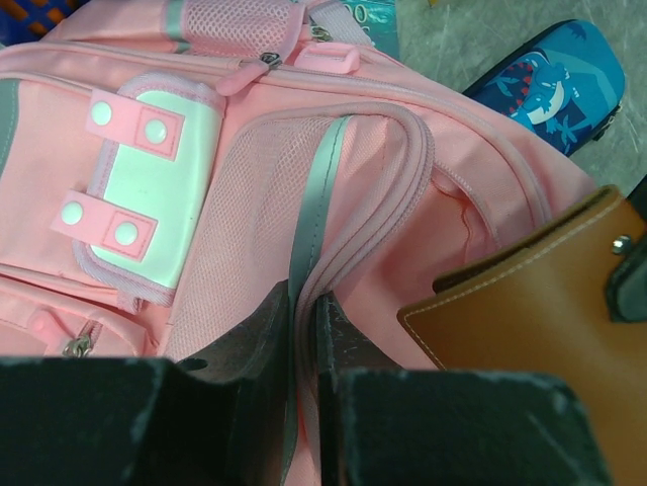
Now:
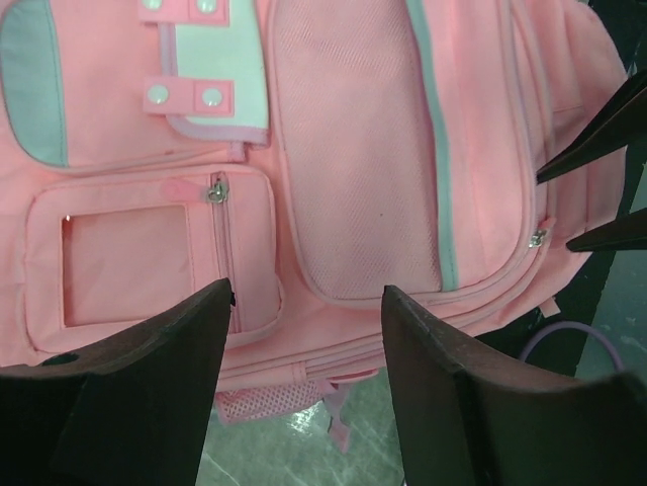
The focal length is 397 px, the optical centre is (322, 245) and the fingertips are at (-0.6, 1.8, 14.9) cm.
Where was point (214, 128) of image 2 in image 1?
[114, 270]
